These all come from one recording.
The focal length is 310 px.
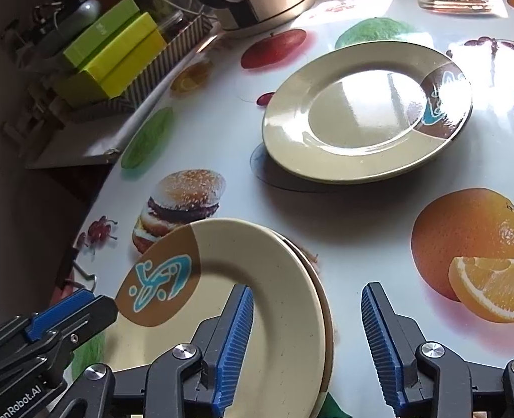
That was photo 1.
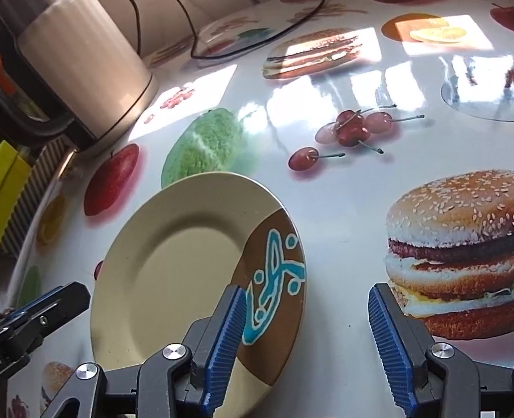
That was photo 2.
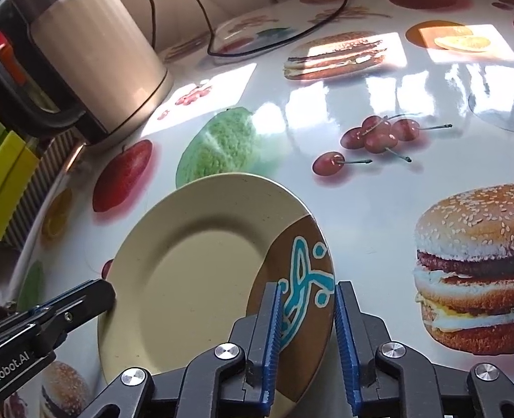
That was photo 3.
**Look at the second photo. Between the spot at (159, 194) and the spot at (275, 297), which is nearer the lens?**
spot at (275, 297)

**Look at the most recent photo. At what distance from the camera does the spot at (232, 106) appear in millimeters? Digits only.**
256

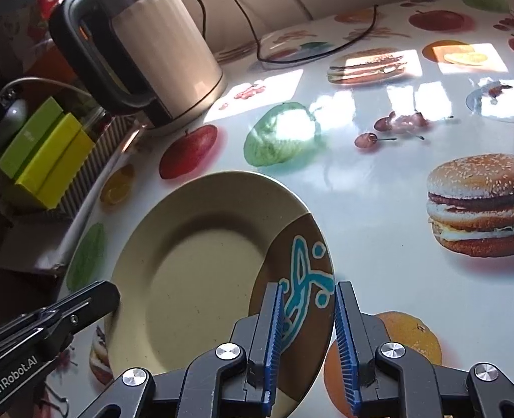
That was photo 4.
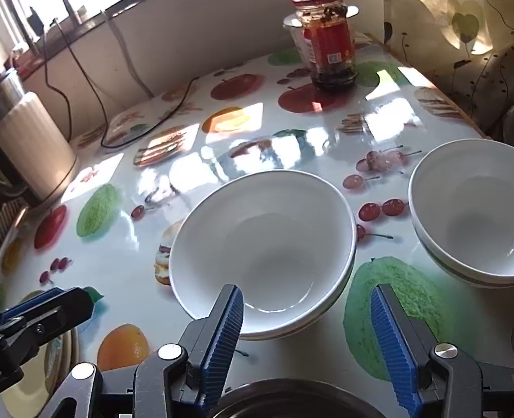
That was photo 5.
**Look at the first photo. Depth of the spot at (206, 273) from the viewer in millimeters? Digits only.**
178

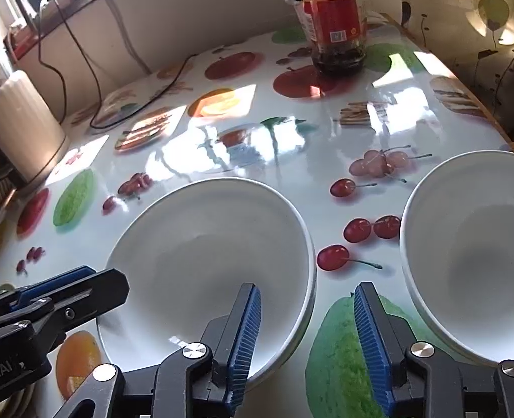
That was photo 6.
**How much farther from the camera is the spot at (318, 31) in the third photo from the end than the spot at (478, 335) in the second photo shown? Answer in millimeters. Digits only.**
323

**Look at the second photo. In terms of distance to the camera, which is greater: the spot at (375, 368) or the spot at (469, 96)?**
spot at (469, 96)

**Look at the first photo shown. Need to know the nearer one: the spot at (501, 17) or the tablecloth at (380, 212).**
tablecloth at (380, 212)

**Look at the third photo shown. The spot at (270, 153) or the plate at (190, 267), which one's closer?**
plate at (190, 267)

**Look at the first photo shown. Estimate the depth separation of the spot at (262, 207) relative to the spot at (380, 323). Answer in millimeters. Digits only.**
120

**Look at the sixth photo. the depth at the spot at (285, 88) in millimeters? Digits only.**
339

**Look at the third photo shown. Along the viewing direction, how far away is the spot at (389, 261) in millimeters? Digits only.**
129

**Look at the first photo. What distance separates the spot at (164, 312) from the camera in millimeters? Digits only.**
180

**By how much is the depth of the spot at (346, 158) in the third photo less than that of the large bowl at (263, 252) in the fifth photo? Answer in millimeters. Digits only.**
33

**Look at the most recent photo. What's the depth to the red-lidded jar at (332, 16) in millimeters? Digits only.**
268

